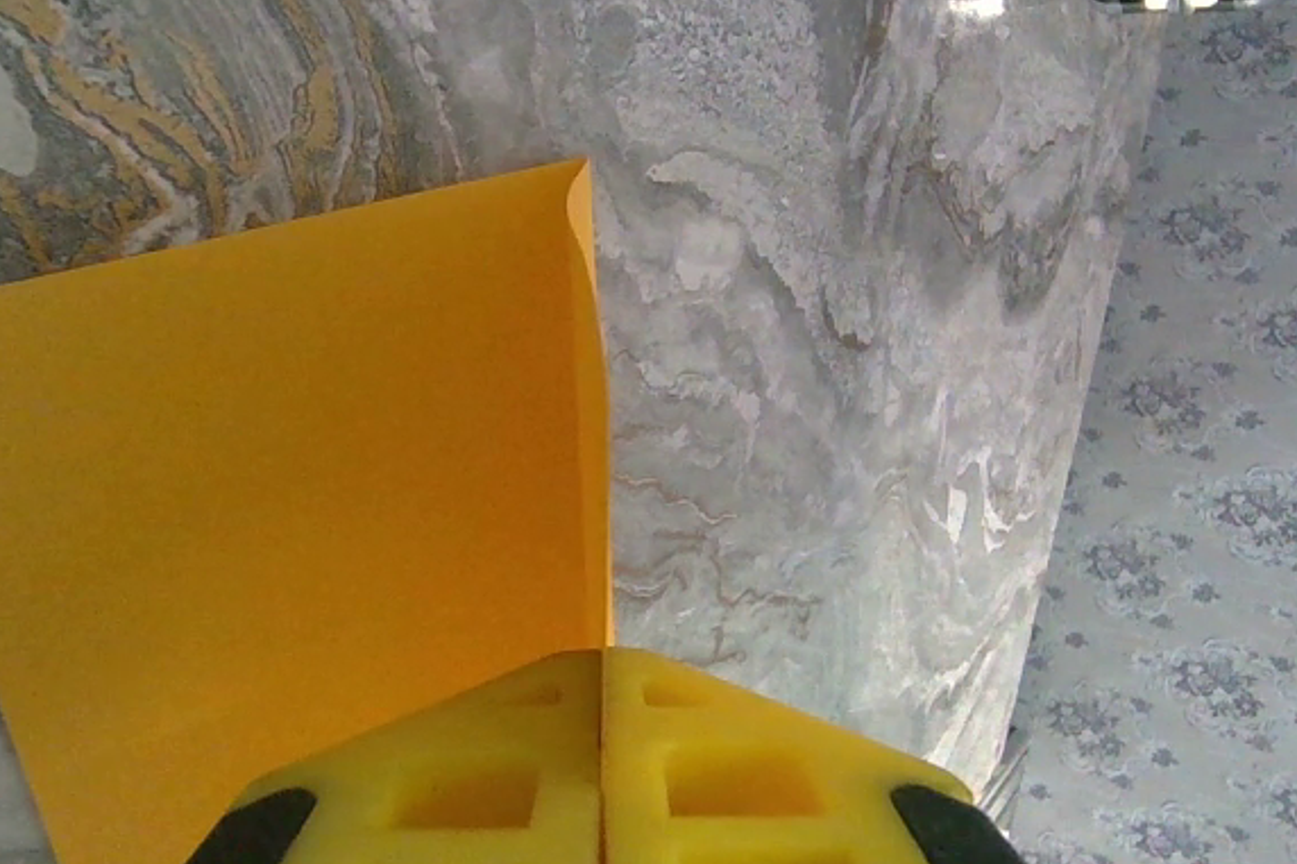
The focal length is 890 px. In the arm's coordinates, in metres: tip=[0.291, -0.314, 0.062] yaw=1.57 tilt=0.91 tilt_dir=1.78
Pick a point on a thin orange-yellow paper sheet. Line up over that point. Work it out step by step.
Thin orange-yellow paper sheet: pixel (264, 486)
Going straight down, the gripper lands at: (348, 573)
Gap right in the picture: about -0.009 m
Gap up in the picture: about 0.015 m
Picture right, in the arm's axes = (cos(yaw), sin(yaw)) = (cos(1.57), sin(1.57)) = (0.001, 1.000)
Picture up, in the arm's axes = (-sin(yaw), cos(yaw)) = (-1.000, 0.001)
Move = gap right * picture right + gap up * picture up = -0.009 * (0.001, 1.000) + 0.015 * (-1.000, 0.001) = (-0.015, -0.009) m
Goal = tip + move = (0.291, -0.314) + (-0.015, -0.009) = (0.276, -0.323) m
Distance to move = sqrt((-0.015)^2 + (-0.009)^2) = 0.017 m
Already lined up (within 0.02 m)? 0.017 < 0.02, so yes
